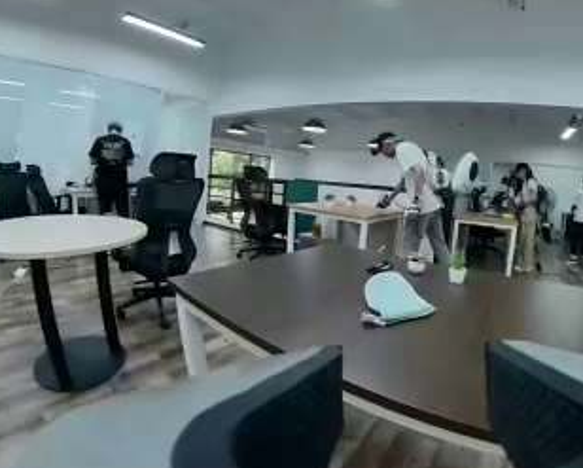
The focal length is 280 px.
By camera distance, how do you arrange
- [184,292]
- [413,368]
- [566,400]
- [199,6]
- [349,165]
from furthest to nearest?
1. [349,165]
2. [199,6]
3. [184,292]
4. [413,368]
5. [566,400]

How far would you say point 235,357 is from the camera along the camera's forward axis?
1.732 m

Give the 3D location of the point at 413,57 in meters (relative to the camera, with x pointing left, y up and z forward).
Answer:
(-1.304, 2.125, 2.806)

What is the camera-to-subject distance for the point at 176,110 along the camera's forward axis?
507.9 centimetres

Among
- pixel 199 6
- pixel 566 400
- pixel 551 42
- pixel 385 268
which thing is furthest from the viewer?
pixel 199 6

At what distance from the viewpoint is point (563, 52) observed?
1.627 metres

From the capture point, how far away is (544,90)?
1.852 metres

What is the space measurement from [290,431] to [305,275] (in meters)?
0.891

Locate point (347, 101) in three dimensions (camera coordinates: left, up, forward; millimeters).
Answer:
(-643, 1748, 3520)

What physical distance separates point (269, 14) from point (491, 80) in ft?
11.968

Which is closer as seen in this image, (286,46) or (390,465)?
(390,465)

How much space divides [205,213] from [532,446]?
5.970 m

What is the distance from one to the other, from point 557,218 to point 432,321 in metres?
5.270

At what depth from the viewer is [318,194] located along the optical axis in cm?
399.4

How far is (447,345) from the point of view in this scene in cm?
49.2

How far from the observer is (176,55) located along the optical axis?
4548mm

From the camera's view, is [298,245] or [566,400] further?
[298,245]

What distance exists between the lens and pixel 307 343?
1.819 ft

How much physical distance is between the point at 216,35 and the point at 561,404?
6202 millimetres

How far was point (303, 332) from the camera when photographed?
59.8cm

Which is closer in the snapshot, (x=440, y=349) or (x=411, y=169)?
(x=440, y=349)

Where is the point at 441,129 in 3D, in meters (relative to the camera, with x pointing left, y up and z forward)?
(-2.819, 2.064, 4.787)

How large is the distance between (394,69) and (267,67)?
2291 mm
